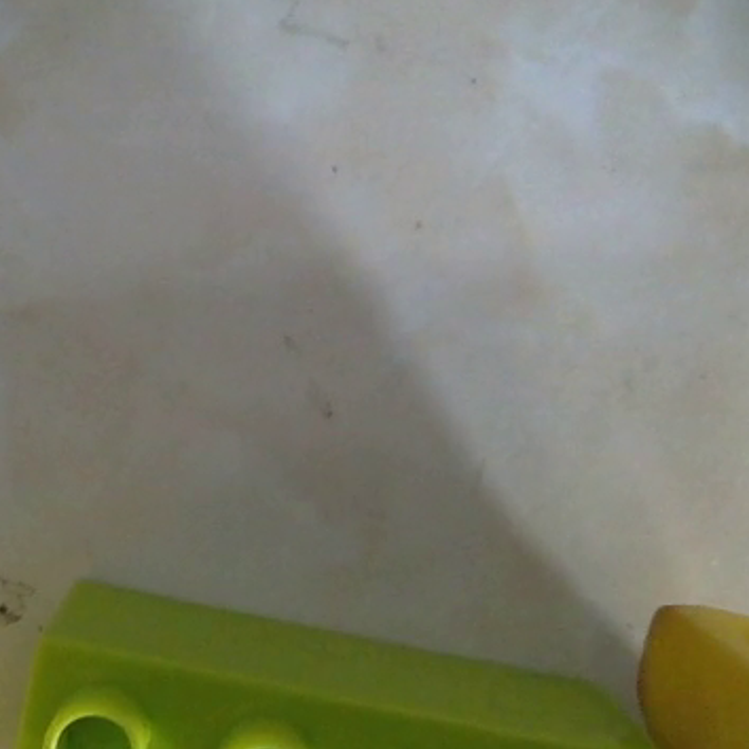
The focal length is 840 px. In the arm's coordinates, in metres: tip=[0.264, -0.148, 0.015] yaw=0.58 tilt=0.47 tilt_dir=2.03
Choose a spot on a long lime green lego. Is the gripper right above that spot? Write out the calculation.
Long lime green lego: at (183, 720)
Where the gripper would land: (272, 645)
Offset right in the picture ≈ -0.010 m
Offset up in the picture ≈ -0.002 m
Picture right, in the arm's axes = (cos(yaw), sin(yaw)) = (cos(0.58), sin(0.58)) = (0.836, 0.548)
Picture up, in the arm's axes = (-sin(yaw), cos(yaw)) = (-0.548, 0.836)
Move = offset right · picture right + offset up · picture up = -0.010 · (0.836, 0.548) + (-0.002) · (-0.548, 0.836) = (-0.007, -0.007) m
New position = tip + move = (0.264, -0.148) + (-0.007, -0.007) = (0.257, -0.155) m
Length of the move = √((-0.007)² + (-0.007)²) = 0.010 m
Lined up (within 0.02 m)? 0.010 < 0.02, so yes
